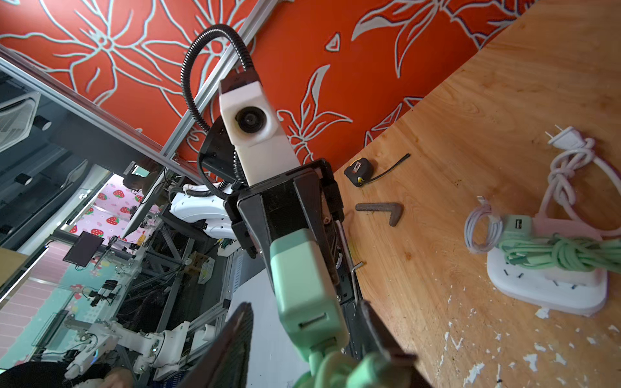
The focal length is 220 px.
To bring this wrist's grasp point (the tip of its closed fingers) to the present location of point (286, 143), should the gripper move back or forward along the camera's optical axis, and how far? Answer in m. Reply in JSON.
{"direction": "forward", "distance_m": 0.090}

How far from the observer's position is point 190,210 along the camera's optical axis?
398 mm

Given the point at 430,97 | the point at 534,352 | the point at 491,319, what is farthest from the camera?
the point at 430,97

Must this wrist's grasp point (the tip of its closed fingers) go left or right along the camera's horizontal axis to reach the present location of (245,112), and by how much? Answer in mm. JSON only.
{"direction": "left", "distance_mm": 37}

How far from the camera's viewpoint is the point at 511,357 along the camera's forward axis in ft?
0.866

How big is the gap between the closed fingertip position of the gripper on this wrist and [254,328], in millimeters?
631

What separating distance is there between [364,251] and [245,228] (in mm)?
361

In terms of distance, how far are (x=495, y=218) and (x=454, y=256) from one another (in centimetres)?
12.7

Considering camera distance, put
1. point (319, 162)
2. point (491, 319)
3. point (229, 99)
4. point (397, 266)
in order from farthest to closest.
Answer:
point (397, 266) → point (491, 319) → point (319, 162) → point (229, 99)

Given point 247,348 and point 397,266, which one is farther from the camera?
point 397,266

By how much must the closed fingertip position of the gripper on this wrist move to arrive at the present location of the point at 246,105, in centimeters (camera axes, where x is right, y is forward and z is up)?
(-3.6, 4.6, 10.0)

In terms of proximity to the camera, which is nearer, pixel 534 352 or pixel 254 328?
pixel 534 352

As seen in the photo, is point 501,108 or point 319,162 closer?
point 319,162

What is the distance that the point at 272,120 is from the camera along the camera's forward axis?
15.1 cm

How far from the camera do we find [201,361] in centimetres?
6.3

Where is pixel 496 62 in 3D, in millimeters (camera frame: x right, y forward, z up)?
(431, 482, 259)

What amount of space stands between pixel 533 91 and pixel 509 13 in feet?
0.958

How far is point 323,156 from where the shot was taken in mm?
731

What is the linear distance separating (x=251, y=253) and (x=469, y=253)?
34.7 centimetres

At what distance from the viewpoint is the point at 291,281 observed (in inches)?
3.87

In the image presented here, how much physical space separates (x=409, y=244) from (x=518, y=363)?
19.5cm

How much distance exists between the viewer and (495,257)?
0.972ft

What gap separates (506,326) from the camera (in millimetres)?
280

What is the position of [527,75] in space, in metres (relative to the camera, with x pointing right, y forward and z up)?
(0.434, 0.419, 0.201)

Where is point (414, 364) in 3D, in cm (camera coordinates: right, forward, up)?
(3.2, 6.2, -4.8)

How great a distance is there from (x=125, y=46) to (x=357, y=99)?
23.11 inches

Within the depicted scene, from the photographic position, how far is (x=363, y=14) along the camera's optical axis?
1.686 ft
